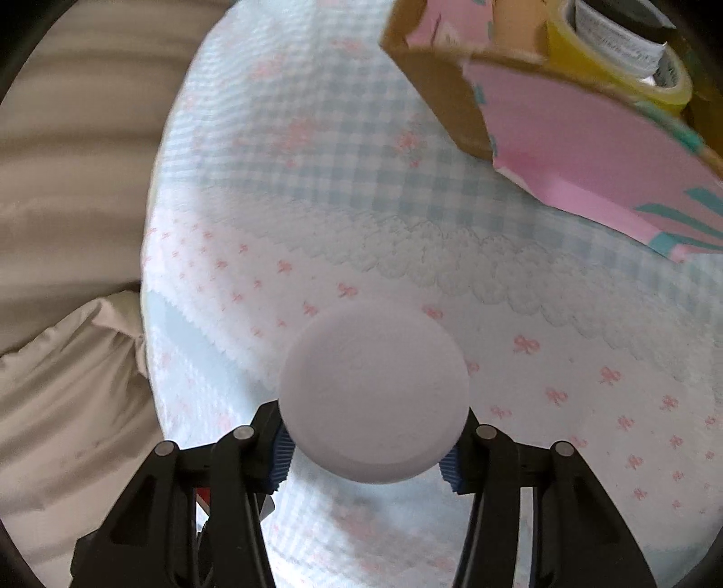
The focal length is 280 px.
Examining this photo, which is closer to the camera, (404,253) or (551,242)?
(551,242)

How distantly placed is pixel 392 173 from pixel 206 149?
0.875ft

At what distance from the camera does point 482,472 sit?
0.212ft

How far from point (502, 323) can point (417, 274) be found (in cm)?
6.2

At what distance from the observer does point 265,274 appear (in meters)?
0.243

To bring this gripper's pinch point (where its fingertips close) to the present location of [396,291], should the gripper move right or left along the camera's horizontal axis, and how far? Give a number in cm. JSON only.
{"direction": "right", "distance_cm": 2.3}

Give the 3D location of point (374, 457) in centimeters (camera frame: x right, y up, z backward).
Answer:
(0.4, -4.0, -6.7)

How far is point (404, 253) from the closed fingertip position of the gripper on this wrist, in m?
0.090

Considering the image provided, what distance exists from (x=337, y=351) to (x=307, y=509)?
32.5 centimetres

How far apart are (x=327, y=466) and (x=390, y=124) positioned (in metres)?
0.198

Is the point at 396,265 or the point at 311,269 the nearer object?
the point at 396,265

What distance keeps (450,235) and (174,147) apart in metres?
0.452

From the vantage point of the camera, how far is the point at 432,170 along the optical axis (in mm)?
155

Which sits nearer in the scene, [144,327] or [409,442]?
[409,442]

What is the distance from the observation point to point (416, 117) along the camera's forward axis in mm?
151

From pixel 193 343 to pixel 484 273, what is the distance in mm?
378

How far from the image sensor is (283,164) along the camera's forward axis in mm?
211

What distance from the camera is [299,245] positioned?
21.7 cm

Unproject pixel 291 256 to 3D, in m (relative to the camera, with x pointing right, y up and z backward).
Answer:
(-0.058, 0.044, -0.223)

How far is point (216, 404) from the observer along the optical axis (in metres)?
0.343

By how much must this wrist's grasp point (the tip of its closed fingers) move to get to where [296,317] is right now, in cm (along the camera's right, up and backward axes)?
(-5.7, 2.9, -10.4)

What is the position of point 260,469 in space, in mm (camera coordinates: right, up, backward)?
(-29, -46, -67)

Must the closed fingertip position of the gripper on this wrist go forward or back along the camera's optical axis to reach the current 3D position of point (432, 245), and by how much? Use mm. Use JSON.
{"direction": "forward", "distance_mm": 36}

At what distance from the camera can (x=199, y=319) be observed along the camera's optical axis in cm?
32.4

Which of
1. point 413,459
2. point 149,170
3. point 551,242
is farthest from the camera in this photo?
point 149,170

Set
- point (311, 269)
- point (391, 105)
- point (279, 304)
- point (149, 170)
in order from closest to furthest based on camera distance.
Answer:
point (391, 105), point (311, 269), point (279, 304), point (149, 170)

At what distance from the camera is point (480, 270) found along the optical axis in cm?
15.3
